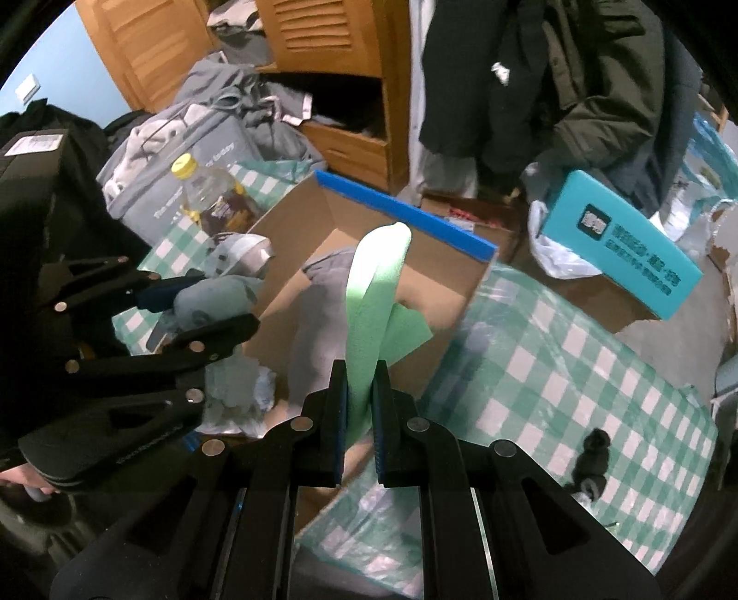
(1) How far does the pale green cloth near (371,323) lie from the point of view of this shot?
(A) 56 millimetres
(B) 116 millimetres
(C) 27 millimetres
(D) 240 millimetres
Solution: B
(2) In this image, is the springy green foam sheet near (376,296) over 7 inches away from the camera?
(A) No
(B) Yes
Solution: A
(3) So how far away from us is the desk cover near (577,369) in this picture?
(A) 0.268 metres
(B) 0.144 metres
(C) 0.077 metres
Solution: A
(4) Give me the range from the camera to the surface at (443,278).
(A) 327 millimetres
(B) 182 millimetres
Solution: A
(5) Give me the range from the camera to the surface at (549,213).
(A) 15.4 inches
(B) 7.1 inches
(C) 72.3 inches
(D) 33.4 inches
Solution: A
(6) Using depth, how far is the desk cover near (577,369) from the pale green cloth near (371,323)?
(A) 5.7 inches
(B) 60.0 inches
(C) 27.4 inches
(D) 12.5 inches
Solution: D
